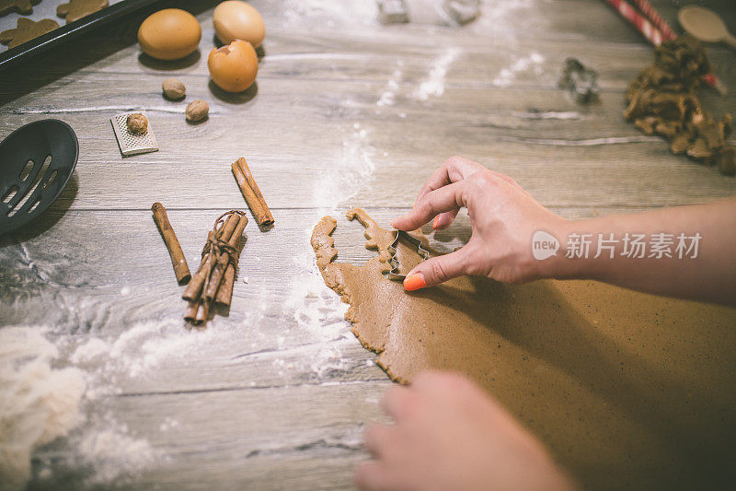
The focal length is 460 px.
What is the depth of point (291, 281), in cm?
35.2
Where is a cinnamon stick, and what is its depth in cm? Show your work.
Pixel: (208, 259)
Opposite edges: (187, 299), (235, 215)
Apparent span = sqrt((235 - 187)^2 + (299 - 215)^2) = 97 px
True span ≈ 6.9 cm
Distance from the camera = focal length * true span / apparent span = 460 * 6.9 / 97 = 32.7 cm
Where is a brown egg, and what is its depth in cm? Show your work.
Pixel: (169, 34)
Opposite edges: (138, 38), (201, 30)
Apparent span = sqrt((201 - 138)^2 + (38 - 30)^2) = 64 px
True span ≈ 5.8 cm
Distance from the camera = focal length * true span / apparent span = 460 * 5.8 / 64 = 41.7 cm
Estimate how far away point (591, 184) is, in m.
0.447
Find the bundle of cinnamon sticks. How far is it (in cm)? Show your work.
Pixel: (215, 268)
Opposite edges: (195, 324), (237, 210)
Apparent span = sqrt((237 - 195)^2 + (324 - 210)^2) = 121 px
True span ≈ 8.8 cm
Distance from the camera = focal length * true span / apparent span = 460 * 8.8 / 121 = 33.5 cm
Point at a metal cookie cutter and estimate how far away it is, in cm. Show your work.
Pixel: (393, 253)
Opposite edges: (388, 278), (413, 237)
Apparent span = sqrt((413 - 388)^2 + (278 - 237)^2) = 48 px
True span ≈ 3.8 cm
Distance from the camera = focal length * true span / apparent span = 460 * 3.8 / 48 = 36.4 cm
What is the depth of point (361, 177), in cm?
41.3
